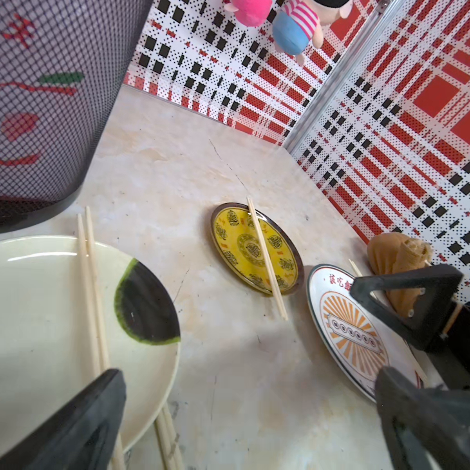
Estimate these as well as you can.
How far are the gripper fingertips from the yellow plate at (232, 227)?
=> That's about 28.4 centimeters.
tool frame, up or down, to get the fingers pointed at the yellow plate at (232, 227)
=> Move down.
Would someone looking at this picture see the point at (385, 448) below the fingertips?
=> Yes.
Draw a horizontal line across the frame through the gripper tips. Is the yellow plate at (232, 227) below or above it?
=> In the frame, the yellow plate at (232, 227) is above the gripper tips.
